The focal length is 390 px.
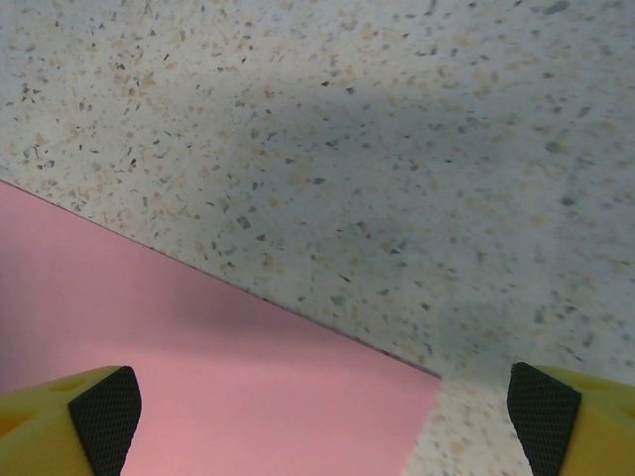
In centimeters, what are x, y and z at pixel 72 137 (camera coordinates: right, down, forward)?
(-8.7, -3.7, 13.6)

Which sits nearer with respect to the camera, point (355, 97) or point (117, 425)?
point (117, 425)

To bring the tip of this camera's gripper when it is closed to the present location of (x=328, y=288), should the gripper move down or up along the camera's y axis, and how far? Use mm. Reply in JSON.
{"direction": "up", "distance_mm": 20}

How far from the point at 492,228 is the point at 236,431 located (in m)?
0.11

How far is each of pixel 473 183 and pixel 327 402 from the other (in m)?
0.08

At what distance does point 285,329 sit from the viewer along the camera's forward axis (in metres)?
0.13

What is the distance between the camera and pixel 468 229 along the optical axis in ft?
0.40

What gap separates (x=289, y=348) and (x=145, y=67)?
10.8 cm

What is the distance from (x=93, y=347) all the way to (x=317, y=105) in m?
0.11

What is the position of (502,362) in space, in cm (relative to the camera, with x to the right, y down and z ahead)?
(5.7, 3.8, 12.0)

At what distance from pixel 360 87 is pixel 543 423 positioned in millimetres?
105

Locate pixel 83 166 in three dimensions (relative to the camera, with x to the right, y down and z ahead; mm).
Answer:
(-83, -27, 135)

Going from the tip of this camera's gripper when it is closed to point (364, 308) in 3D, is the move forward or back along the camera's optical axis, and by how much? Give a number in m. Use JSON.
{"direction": "forward", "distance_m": 0.032}

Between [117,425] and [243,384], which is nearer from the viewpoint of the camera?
[117,425]

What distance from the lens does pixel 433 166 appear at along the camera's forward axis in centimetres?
12.4

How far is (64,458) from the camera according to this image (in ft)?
0.22

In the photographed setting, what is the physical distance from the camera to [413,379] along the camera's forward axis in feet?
0.40

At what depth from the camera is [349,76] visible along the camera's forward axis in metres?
0.13

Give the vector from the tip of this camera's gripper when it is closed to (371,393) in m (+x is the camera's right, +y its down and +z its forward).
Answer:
(0.015, 0.014, 0.031)

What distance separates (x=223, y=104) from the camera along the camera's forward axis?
0.429 feet

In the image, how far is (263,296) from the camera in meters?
0.13

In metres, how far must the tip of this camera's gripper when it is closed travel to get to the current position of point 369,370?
0.04

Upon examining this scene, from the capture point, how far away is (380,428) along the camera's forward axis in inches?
4.86

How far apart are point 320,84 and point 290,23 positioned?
0.02 metres

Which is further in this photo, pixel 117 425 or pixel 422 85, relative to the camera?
pixel 422 85
